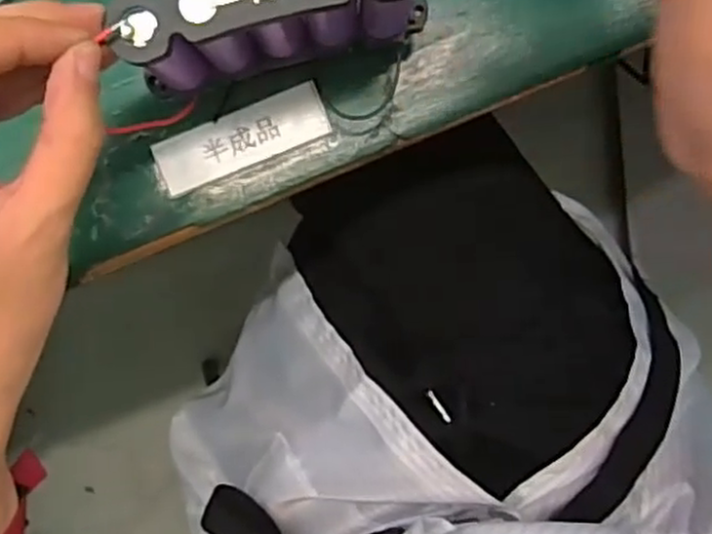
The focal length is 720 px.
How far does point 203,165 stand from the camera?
1.094ft

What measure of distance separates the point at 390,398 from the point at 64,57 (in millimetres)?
296

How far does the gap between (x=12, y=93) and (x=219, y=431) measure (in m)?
0.37

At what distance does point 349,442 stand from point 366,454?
0.55 inches

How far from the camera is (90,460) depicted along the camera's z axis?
113.4 cm

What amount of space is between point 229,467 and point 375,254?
21.6 centimetres

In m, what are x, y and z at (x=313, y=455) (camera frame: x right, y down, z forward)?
(-0.029, 0.126, 0.476)

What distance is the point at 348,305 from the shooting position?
489 mm

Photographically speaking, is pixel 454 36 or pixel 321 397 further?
pixel 321 397

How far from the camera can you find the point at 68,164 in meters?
0.22

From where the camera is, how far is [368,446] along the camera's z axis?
45.8 cm

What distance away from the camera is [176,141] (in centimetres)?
33.2

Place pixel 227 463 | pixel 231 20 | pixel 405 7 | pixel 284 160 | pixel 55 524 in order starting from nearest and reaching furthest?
pixel 231 20, pixel 405 7, pixel 284 160, pixel 227 463, pixel 55 524

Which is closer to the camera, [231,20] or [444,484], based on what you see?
[231,20]

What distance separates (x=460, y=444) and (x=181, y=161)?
230mm

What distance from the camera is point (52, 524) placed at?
3.751 feet

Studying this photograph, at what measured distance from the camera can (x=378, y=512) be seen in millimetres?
460

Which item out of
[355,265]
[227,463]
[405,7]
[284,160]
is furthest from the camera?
[227,463]

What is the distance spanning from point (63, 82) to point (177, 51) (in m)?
0.08

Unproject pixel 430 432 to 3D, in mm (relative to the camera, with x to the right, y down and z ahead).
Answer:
(44, 99, 434)

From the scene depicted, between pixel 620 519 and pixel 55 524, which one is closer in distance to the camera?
pixel 620 519

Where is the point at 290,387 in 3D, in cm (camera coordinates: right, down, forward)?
(-4.8, 8.6, 51.0)

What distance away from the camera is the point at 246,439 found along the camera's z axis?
52.9 centimetres
